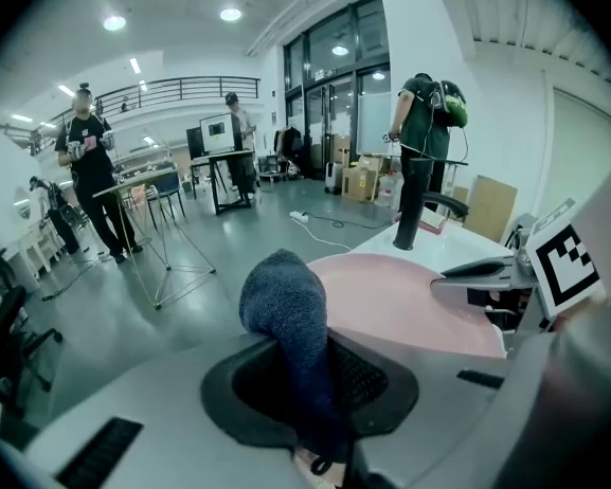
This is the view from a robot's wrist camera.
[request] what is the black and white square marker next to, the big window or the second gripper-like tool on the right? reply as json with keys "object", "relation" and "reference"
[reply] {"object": "black and white square marker", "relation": "next to", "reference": "second gripper-like tool on the right"}
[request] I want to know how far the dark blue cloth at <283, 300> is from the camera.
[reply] 0.3 ft.
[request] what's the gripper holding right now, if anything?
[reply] a dark blue cloth
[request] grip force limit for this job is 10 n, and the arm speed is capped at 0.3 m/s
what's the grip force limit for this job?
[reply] the grip force limit is 10 n.
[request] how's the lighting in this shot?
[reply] bright, from indoor ceiling lights
